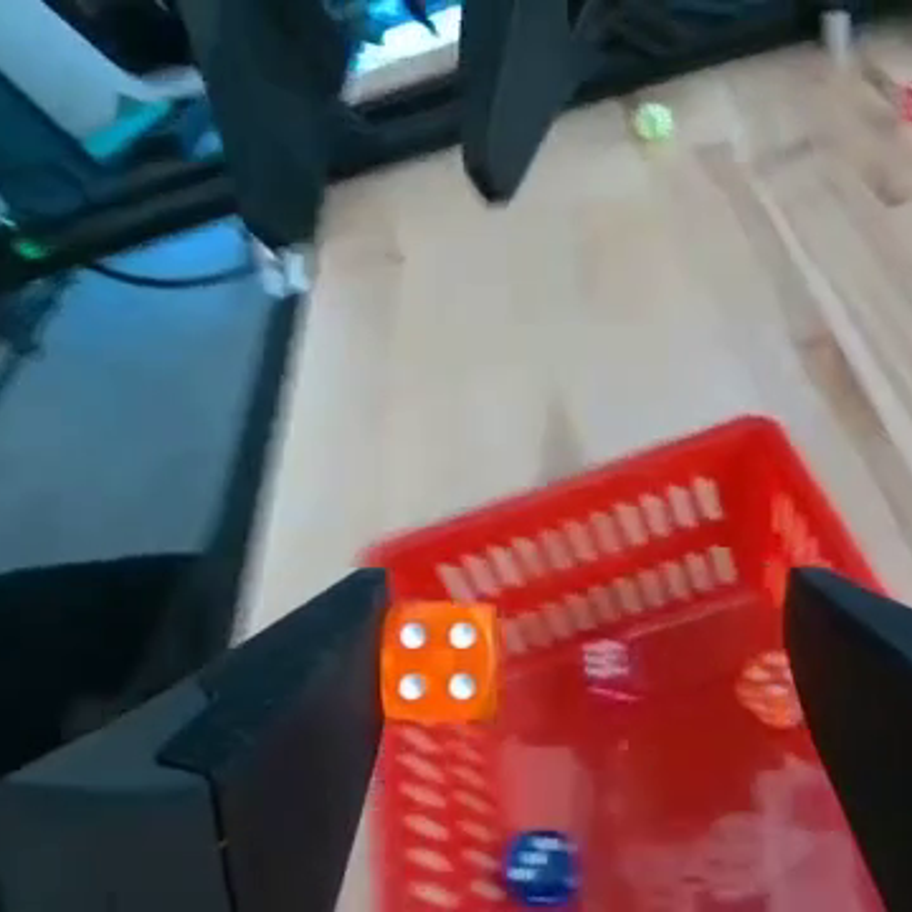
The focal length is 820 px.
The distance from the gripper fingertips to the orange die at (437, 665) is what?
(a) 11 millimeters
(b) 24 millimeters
b
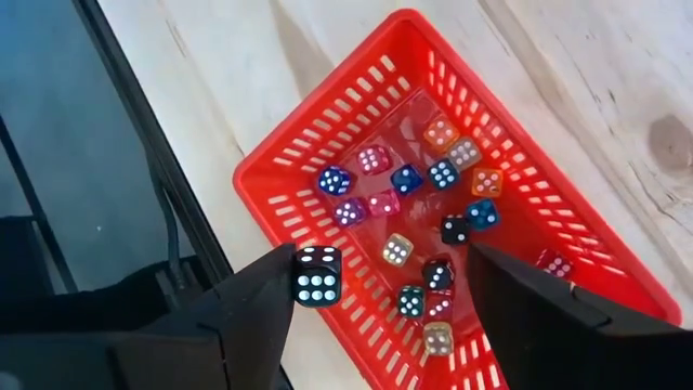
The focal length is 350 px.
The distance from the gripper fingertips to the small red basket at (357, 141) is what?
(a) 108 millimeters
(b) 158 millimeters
a
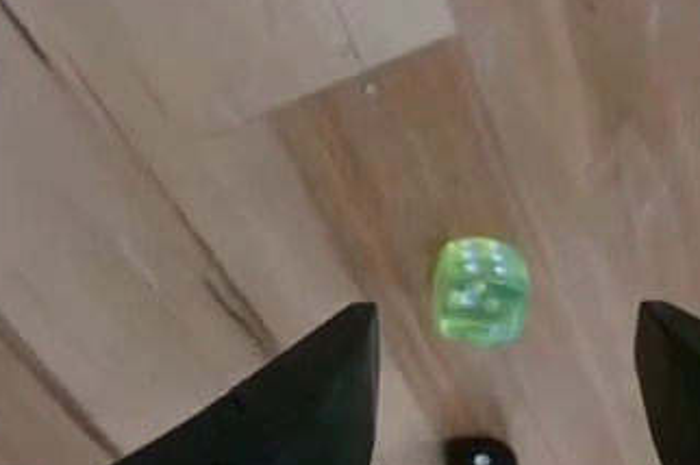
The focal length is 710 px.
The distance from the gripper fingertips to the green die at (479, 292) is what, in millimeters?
12 millimeters.
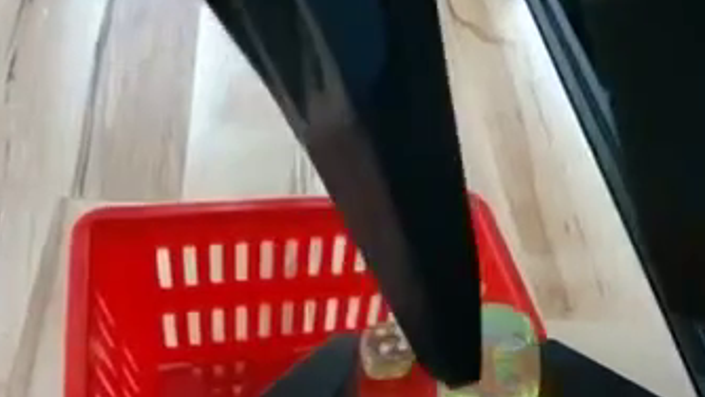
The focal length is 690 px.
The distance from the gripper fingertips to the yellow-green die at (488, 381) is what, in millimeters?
15 millimeters.
